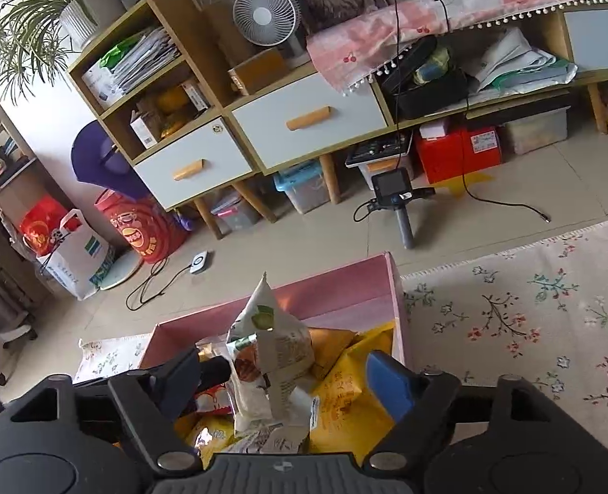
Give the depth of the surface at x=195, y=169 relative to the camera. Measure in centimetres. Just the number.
101.6
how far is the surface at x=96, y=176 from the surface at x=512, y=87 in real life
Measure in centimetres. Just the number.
129.3
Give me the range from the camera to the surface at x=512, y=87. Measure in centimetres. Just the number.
71.8
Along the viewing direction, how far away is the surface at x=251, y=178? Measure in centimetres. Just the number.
111.7
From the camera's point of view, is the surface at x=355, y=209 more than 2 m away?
no
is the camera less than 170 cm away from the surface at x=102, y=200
yes
